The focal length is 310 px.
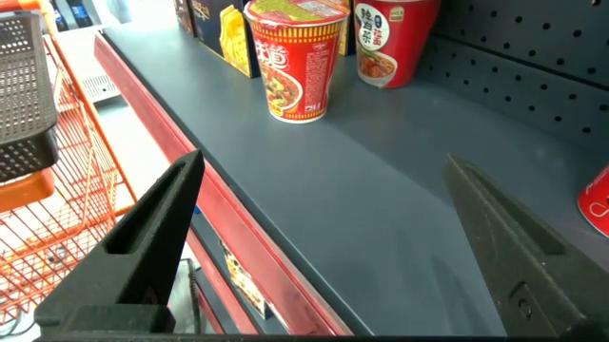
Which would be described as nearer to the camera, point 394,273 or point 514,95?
point 394,273

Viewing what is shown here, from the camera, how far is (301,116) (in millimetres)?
339

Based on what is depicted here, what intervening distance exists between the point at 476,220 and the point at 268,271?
181 mm

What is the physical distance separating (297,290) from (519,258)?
16.4 cm

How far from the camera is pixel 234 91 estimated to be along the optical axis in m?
0.391

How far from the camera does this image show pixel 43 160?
436 mm

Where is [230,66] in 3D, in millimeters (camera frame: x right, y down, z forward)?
(-100, -144, 437)

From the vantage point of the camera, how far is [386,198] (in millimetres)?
267

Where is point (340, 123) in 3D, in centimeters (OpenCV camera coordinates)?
(4.2, -5.1, 34.3)

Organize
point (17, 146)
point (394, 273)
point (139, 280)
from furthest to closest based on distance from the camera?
point (17, 146), point (394, 273), point (139, 280)

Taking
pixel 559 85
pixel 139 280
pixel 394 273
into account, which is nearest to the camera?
pixel 139 280

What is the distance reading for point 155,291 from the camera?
0.264 ft

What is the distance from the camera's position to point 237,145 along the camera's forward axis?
0.319 m

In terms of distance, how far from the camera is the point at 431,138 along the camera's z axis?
1.050ft

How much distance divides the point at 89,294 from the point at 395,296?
188 mm

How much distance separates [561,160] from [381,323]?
9.56 inches

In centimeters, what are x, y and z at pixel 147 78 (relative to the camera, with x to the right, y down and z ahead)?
(-21.0, -12.3, 41.9)

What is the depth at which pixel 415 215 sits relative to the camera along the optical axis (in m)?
0.253

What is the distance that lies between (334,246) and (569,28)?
11.89 inches

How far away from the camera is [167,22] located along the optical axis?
0.562 meters

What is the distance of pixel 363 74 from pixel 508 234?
13.75 inches

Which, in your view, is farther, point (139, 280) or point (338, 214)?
point (338, 214)
